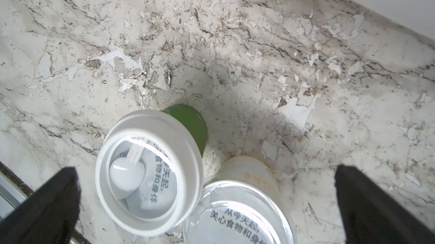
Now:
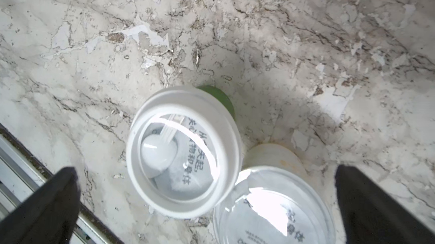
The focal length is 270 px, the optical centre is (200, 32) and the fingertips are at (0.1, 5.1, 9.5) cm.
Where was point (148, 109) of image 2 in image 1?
[113, 134]
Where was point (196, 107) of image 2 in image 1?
[155, 129]
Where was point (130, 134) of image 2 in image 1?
[98, 159]
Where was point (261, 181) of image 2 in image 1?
[224, 195]
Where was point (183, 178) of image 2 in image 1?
[150, 197]
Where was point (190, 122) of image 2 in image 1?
[153, 144]
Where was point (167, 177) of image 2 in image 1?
[136, 197]
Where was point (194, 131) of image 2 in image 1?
[159, 151]
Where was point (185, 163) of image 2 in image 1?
[151, 183]
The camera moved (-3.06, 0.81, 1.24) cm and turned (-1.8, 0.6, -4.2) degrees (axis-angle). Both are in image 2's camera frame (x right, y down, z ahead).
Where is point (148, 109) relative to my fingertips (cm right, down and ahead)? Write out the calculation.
Same point in image 1: (113, 134)
Lens distortion: small
Without the rotation = (113, 134) rotated by (1.8, -0.6, 4.2) degrees = (104, 118)
Shift in x = 104 − 148 = -44 px
Pixels from centre = 104 − 200 = -96 px
Depth = (focal length × move right − pixels from centre × move ahead) / shift = (270 × (-3.06) − (-96) × 1.24) / (-44) = (-826.2 − (-119.04)) / (-44) = -707.16 / (-44) = 16.1 cm
Right of the camera ≈ -3.1 cm
Down from the camera ≈ 4.3 cm
From the fingertips = (right, down, depth) − fingertips = (-3.1, 4.3, 16.1) − (0.1, 5.1, 9.5) = (-3.2, -0.8, 6.6) cm
Between the fingers? no
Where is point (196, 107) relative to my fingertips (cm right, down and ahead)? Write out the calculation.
Same point in image 1: (155, 129)
Lens distortion: small
Without the rotation = (155, 129) rotated by (1.8, -0.6, 4.2) degrees = (146, 116)
Shift in x = 146 − 196 = -50 px
Pixels from centre = 146 − 200 = -54 px
Depth = (focal length × move right − pixels from centre × move ahead) / shift = (270 × (-3.06) − (-54) × 1.24) / (-50) = (-826.2 − (-66.96)) / (-50) = -759.24 / (-50) = 15.2 cm
Right of the camera ≈ -0.2 cm
Down from the camera ≈ 3.9 cm
From the fingertips = (right, down, depth) − fingertips = (-0.2, 3.9, 15.2) − (0.1, 5.1, 9.5) = (-0.3, -1.2, 5.7) cm
Between the fingers? no
